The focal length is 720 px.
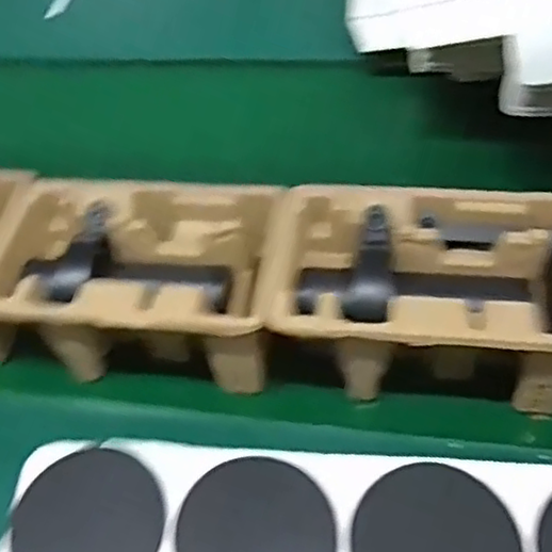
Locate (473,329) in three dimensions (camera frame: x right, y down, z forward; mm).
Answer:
(130, 35, 477)

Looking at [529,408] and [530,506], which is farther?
[529,408]

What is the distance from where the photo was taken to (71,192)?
60.5 cm

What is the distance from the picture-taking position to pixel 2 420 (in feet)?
1.95

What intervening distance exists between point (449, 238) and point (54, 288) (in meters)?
0.31

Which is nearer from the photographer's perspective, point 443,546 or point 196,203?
point 443,546

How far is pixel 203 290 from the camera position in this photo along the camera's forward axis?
20.79 inches

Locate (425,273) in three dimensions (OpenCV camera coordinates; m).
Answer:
(0.115, -0.002, 0.558)

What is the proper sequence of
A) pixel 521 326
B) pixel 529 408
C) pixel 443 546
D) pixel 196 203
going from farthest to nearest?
pixel 196 203 > pixel 529 408 > pixel 521 326 > pixel 443 546

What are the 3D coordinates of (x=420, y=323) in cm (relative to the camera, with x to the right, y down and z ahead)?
(9.7, 3.2, 48.6)

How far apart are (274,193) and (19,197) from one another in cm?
22.0

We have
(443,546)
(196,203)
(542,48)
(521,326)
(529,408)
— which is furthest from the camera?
(542,48)

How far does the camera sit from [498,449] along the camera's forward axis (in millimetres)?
538

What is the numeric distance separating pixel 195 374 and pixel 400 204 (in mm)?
217

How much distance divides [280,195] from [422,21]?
325 mm

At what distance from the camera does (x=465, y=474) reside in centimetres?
43.3

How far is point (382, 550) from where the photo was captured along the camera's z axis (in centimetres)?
40.9

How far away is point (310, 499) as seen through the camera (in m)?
0.43

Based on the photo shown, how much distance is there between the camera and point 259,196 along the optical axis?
0.58 meters

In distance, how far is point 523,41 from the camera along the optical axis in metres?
0.70

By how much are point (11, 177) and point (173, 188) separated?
15.4cm

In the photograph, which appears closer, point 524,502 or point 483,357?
point 524,502

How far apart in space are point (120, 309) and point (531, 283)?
0.31 meters
